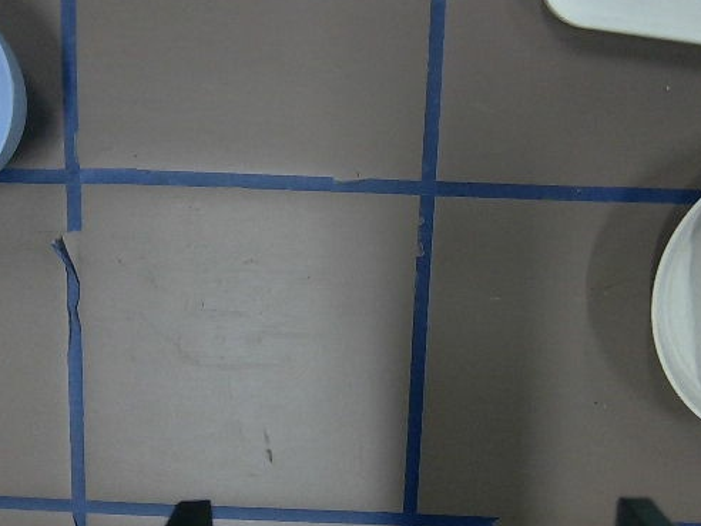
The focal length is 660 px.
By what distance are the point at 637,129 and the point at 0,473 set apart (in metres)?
0.509

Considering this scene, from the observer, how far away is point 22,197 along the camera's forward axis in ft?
1.491

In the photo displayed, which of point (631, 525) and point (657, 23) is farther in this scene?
point (657, 23)

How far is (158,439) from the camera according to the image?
0.473 meters

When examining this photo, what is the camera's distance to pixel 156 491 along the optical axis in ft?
1.565

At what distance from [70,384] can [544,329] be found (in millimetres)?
337

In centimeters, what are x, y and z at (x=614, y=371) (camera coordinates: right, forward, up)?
(18.6, 46.1, -7.6)

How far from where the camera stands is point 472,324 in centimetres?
45.9

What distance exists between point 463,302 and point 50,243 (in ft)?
0.945

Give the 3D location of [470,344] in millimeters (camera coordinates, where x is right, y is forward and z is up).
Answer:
(84, 461, -57)

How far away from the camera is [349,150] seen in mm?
447

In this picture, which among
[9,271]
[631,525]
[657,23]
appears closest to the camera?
[631,525]

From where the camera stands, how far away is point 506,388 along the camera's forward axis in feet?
1.521

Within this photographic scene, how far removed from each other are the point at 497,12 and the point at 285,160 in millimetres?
170

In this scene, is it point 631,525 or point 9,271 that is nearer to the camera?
point 631,525

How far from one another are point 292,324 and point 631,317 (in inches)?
9.29

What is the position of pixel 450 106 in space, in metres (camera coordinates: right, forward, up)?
(0.067, 0.442, 0.104)

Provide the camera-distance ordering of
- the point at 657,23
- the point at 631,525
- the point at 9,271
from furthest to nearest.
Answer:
1. the point at 9,271
2. the point at 657,23
3. the point at 631,525

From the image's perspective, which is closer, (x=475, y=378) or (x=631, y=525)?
(x=631, y=525)

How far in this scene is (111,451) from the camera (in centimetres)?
47.4

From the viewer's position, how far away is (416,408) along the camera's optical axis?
0.466m

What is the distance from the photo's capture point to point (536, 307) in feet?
1.498

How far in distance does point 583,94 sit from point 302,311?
0.782 feet
